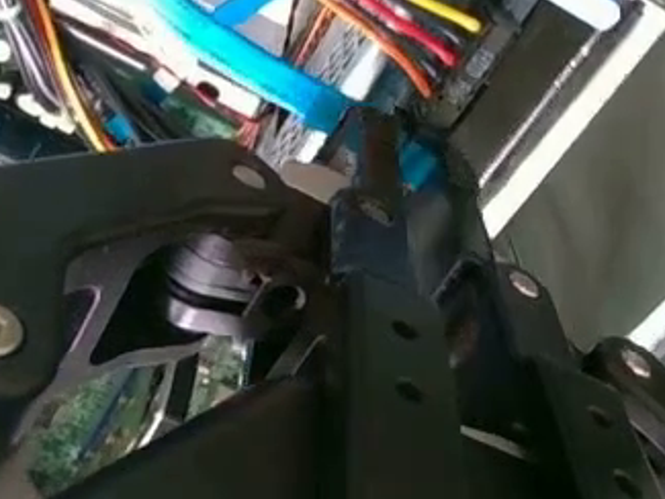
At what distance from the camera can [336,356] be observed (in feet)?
0.29

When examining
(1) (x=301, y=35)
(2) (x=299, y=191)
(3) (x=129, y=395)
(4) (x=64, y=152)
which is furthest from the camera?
(3) (x=129, y=395)

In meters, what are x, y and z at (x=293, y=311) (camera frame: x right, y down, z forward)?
(-0.005, 0.009, 0.113)

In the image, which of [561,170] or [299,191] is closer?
[299,191]

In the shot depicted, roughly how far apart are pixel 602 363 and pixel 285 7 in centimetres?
20.9

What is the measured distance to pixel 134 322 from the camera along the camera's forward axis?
0.10m

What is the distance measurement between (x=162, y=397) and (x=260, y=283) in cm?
22.0

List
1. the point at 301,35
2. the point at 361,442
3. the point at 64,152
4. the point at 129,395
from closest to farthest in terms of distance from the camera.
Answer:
the point at 361,442
the point at 301,35
the point at 64,152
the point at 129,395

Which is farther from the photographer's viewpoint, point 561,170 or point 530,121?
point 561,170

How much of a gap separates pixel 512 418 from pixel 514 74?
0.08 m

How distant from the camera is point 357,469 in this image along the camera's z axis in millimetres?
70

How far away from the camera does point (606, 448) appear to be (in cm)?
8.8

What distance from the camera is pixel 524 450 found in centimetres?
9.4

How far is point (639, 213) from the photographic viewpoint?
228 mm

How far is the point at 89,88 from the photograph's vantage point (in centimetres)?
25.2

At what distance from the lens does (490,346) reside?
0.11m

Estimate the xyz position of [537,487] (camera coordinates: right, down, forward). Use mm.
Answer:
(22, 26, 89)

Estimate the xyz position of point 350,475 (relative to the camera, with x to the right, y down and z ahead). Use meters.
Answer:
(0.002, 0.019, 0.069)

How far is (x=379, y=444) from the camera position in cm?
7.4

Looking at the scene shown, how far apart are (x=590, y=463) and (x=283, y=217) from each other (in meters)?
0.05

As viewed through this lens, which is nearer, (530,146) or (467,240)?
(467,240)

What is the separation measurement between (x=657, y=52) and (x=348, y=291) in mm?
199

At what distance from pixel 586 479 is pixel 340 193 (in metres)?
0.06
